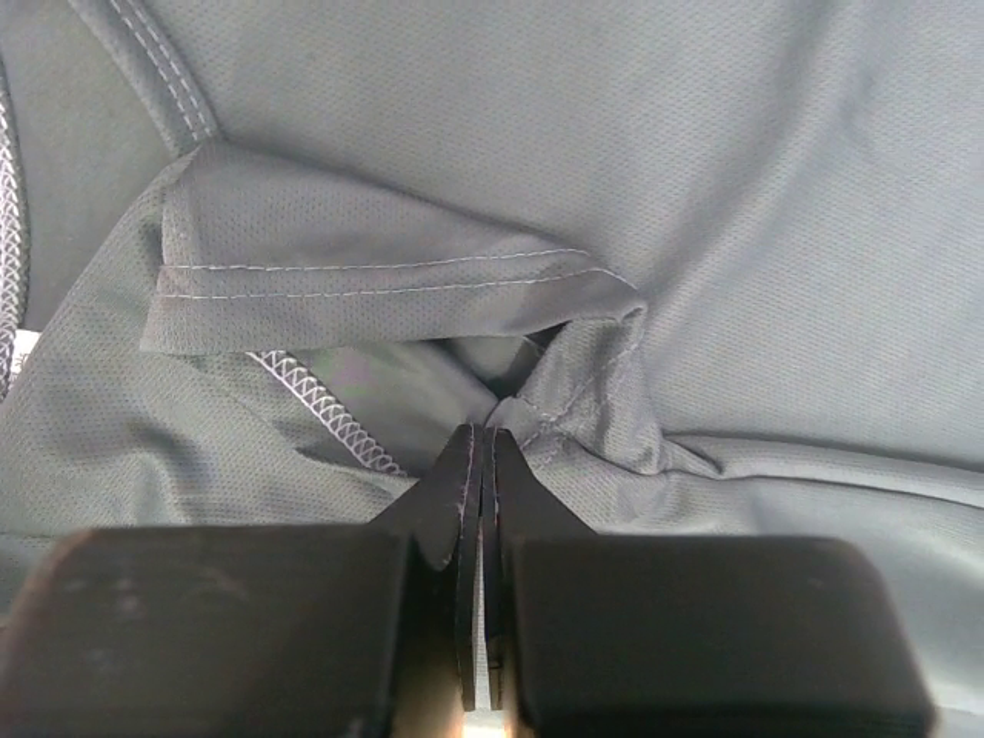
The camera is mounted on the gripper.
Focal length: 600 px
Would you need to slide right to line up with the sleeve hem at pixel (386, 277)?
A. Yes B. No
B.
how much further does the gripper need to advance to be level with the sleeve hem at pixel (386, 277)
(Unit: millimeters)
22 mm
